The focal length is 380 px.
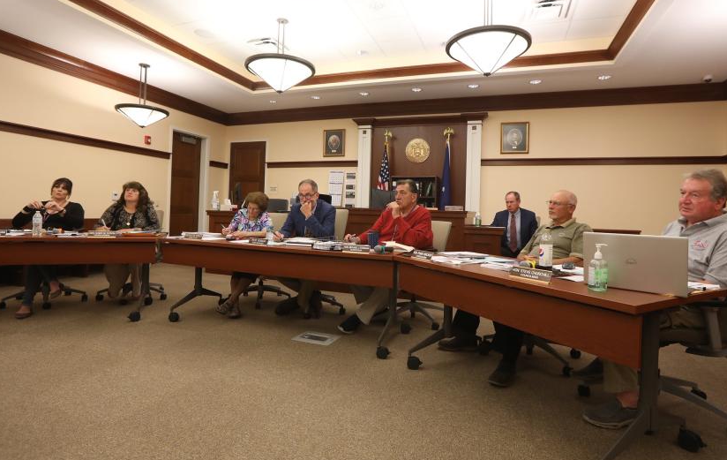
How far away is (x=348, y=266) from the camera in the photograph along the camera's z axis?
278 centimetres

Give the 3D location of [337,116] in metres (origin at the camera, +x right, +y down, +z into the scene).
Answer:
(-0.50, -2.23, 7.49)

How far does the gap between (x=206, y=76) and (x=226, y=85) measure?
415 millimetres

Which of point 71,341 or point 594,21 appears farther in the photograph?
point 594,21

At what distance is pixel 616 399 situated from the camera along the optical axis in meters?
1.93

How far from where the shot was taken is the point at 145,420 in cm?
184

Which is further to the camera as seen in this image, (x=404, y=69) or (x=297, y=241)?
(x=404, y=69)

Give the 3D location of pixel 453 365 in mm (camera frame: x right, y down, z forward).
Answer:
(611, 919, 2572)

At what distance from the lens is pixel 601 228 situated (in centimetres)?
592

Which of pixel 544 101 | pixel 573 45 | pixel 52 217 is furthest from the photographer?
pixel 544 101

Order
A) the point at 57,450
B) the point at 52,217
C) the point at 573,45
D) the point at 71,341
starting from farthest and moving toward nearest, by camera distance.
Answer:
the point at 573,45
the point at 52,217
the point at 71,341
the point at 57,450

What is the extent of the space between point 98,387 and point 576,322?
246cm

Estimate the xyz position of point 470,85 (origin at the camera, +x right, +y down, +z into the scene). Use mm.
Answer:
(1699, -2283, 5922)

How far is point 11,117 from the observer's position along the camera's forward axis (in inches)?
196

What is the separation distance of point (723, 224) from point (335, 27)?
4603 mm

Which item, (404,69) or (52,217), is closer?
(52,217)

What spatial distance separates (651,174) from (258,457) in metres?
6.80

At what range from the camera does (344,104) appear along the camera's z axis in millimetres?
7324

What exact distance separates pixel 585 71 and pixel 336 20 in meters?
3.44

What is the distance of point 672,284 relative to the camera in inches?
56.3

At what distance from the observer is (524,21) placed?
4.54m

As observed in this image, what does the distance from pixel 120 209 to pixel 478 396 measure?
392cm

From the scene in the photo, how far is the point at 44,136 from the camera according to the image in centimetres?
535
